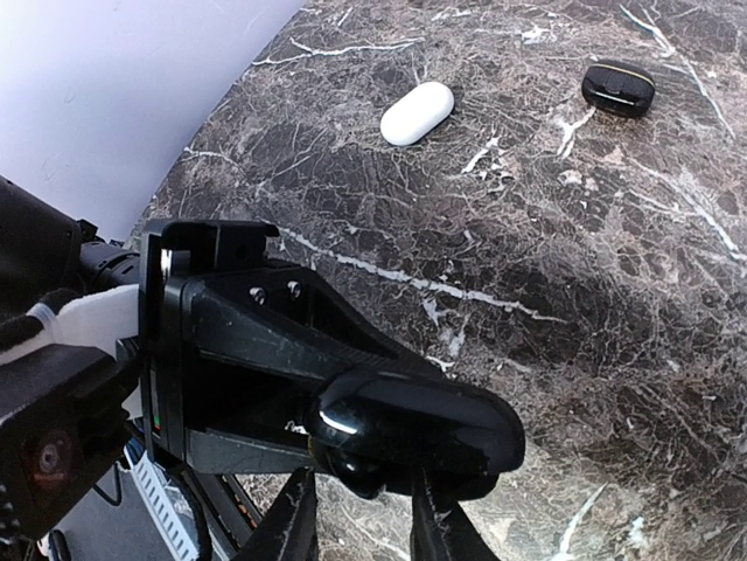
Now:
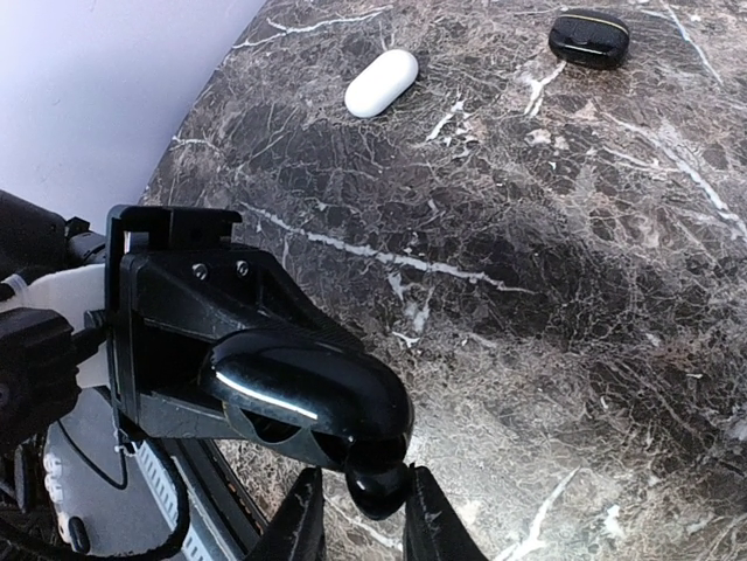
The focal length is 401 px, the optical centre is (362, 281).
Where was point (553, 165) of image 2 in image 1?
[584, 204]
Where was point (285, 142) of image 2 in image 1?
[312, 162]
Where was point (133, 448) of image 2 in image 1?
[129, 464]
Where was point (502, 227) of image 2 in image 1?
[536, 260]
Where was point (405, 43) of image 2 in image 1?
[439, 76]
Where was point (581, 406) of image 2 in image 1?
[609, 426]
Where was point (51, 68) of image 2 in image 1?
[69, 64]
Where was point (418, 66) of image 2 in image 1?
[454, 100]
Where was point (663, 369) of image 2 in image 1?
[682, 392]
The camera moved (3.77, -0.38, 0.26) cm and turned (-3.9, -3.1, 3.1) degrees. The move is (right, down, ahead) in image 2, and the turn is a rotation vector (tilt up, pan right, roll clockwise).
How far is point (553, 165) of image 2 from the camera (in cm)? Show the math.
Match in image 1: (584, 204)
Lens distortion: too large to triangulate
Depth by eye ≈ 21.2 cm
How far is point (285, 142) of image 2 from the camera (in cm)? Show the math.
Match in image 1: (312, 162)
Lens distortion: too large to triangulate
Depth by eye ≈ 35.5 cm
